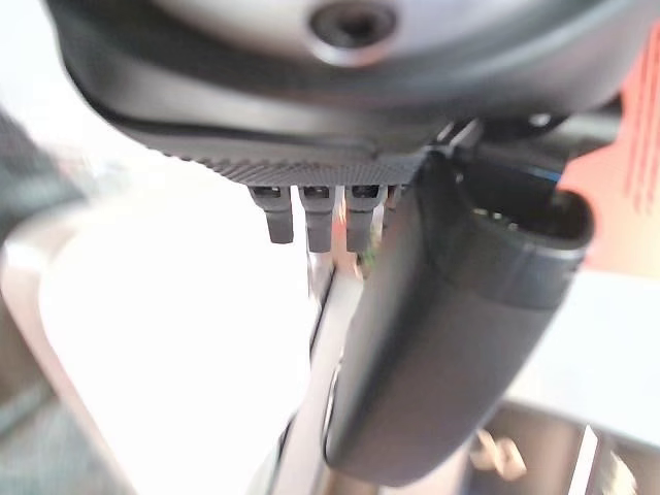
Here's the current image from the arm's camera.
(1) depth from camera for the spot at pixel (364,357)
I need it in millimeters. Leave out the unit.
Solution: 68
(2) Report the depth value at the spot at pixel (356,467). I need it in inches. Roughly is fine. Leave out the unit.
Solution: 3
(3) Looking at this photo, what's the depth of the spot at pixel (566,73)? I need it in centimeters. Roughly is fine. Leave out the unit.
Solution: 4
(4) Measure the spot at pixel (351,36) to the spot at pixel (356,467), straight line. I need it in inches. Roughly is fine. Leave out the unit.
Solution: 4
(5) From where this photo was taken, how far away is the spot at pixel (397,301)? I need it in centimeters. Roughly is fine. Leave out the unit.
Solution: 6
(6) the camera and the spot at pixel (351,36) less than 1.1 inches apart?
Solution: no
